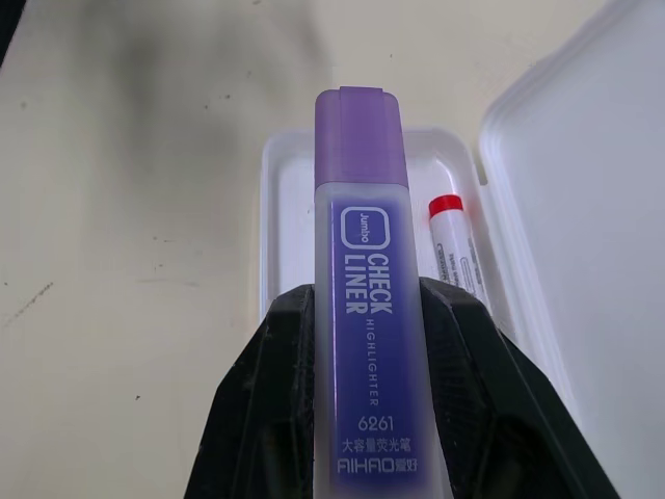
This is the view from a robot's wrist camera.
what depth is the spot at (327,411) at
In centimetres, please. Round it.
8 cm

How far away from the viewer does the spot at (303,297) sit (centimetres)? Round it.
9 cm

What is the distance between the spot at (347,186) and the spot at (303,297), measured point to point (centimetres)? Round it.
3 cm

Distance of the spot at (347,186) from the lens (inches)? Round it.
4 in

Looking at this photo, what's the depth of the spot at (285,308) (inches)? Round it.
3 in

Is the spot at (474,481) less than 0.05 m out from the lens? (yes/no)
no

